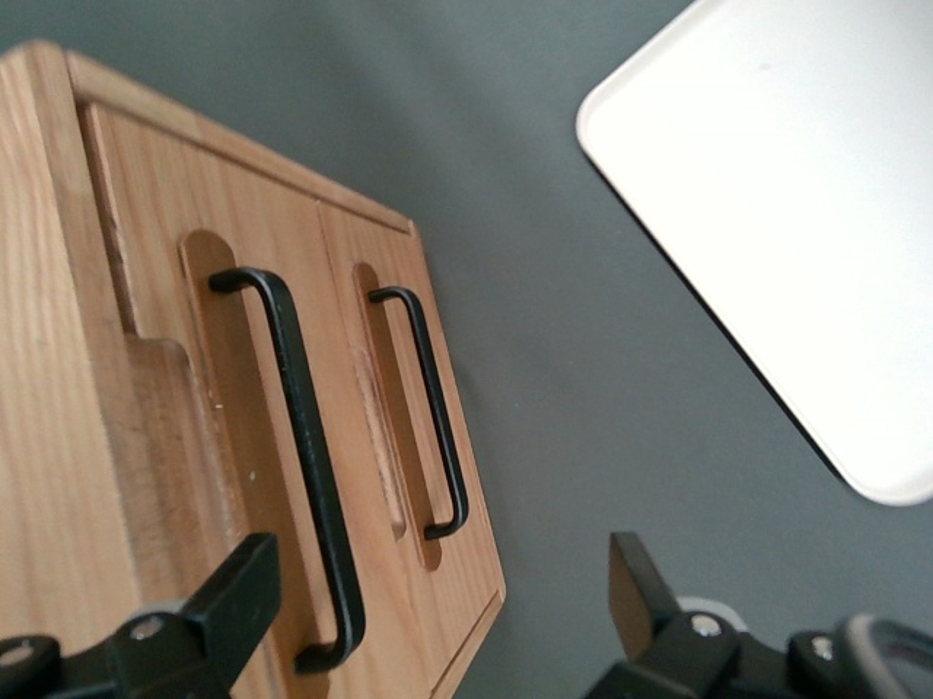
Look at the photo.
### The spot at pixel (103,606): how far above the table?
about 336 mm

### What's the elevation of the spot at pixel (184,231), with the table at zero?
about 278 mm

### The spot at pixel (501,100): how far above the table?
about 0 mm

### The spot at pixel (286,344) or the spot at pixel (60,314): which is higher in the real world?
the spot at pixel (60,314)

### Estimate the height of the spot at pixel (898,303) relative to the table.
about 0 mm

